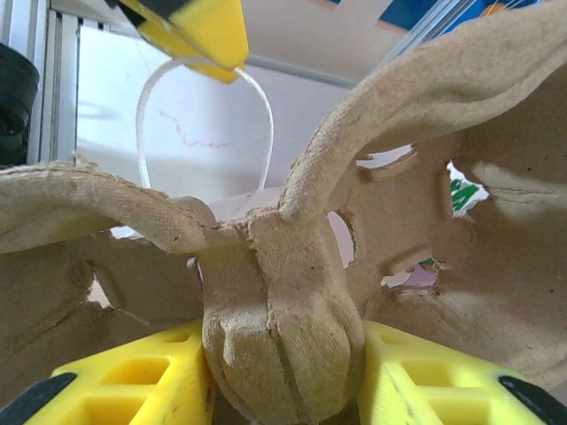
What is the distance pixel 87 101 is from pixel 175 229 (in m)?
0.537

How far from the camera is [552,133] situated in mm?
93

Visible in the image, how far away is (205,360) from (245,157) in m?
0.535

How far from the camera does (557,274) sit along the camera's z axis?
0.101 m

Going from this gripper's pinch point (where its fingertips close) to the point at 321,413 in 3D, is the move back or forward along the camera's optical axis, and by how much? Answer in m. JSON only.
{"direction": "back", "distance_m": 0.021}

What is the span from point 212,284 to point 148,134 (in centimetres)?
51.2

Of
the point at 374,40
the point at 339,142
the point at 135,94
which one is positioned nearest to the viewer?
the point at 339,142

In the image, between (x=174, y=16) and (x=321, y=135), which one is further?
(x=174, y=16)

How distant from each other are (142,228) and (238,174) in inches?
20.28

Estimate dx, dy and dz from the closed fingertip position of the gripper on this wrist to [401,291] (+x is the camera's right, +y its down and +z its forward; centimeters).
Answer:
(3.8, -0.8, 1.9)

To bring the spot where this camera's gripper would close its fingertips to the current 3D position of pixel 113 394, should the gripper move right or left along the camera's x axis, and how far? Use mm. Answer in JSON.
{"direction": "left", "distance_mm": 30}

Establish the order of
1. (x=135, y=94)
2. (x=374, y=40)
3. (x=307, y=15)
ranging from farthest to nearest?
1. (x=374, y=40)
2. (x=307, y=15)
3. (x=135, y=94)

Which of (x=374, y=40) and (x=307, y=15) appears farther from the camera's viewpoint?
(x=374, y=40)

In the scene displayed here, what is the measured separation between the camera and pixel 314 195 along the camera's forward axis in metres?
0.065

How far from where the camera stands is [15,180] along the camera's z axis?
0.066 m

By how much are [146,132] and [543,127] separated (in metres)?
0.523

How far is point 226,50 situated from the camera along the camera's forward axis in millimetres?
166

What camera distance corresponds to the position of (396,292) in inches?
4.46

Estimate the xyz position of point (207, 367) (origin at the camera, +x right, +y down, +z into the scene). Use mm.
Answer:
(-17, 35, 79)

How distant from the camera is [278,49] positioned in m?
0.770

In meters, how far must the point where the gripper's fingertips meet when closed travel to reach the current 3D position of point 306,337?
0.030

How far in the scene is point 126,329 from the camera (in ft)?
0.338

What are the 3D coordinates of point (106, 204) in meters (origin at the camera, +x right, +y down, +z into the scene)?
(-0.032, -0.002, 0.064)

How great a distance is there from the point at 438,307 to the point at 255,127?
22.17 inches

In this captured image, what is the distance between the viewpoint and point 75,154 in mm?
461

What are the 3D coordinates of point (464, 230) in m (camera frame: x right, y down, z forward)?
(0.060, 0.006, 0.114)

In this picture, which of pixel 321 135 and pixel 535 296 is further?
pixel 535 296
